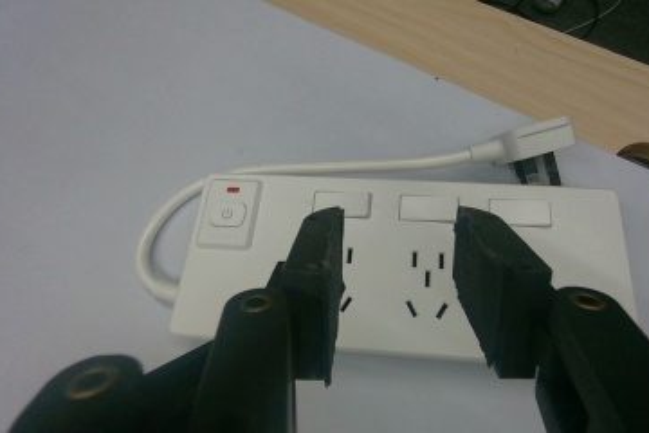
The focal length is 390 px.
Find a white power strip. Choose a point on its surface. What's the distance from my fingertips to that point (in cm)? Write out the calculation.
Where the fingertips would meet: pixel (396, 246), depth ≈ 11.2 cm
White power strip: pixel (401, 316), depth ≈ 17.5 cm
Ahead = object depth - fingertip depth = 17.5 - 11.2 = 6.3 cm
Right of the fingertips ≈ 0.7 cm
Down from the fingertips ≈ 3.6 cm
Straight-line distance = sqrt(ahead^2 + right^2 + down^2) = sqrt(6.3^2 + 0.7^2 + 3.6^2) = 7.3 cm
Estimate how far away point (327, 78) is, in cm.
26.3
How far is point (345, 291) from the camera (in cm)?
18.2
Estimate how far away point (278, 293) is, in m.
0.076
